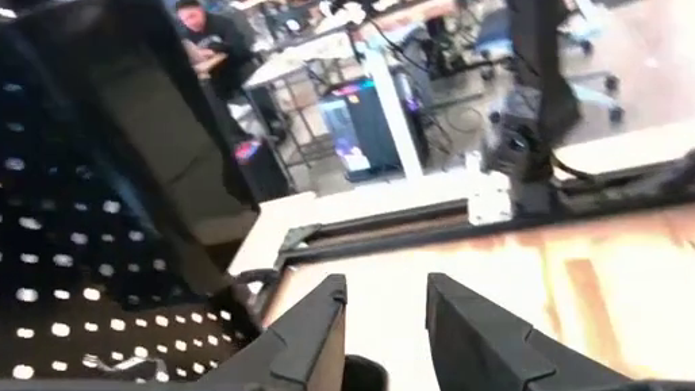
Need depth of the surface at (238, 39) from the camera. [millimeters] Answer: Maybe 3698 millimeters.
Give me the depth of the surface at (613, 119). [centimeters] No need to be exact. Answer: The camera is 224 centimeters from the surface at (613, 119).
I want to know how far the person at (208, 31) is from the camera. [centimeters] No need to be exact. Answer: Looks like 366 centimeters.
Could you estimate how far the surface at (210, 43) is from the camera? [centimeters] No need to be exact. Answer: It's about 365 centimeters away.
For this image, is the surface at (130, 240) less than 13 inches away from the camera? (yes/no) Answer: yes
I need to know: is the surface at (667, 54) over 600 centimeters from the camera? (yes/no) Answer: no
